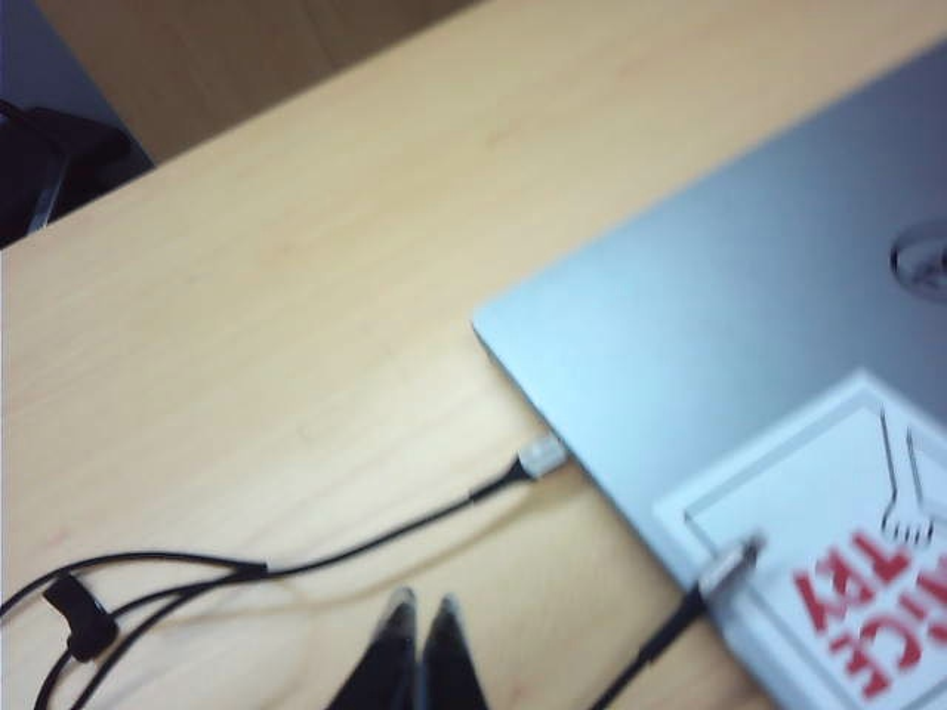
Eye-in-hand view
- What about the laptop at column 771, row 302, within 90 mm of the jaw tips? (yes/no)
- No.
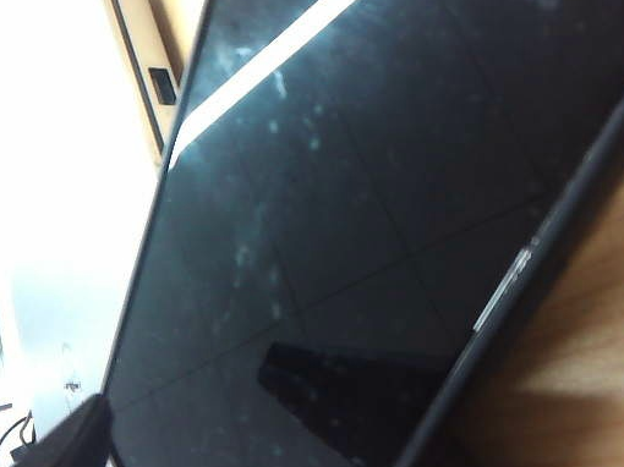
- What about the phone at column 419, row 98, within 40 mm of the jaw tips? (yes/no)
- No.
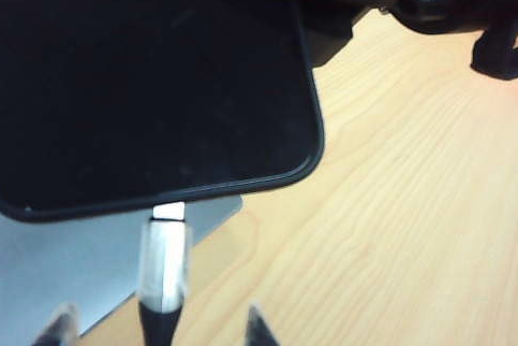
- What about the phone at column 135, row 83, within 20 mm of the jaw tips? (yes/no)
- No.
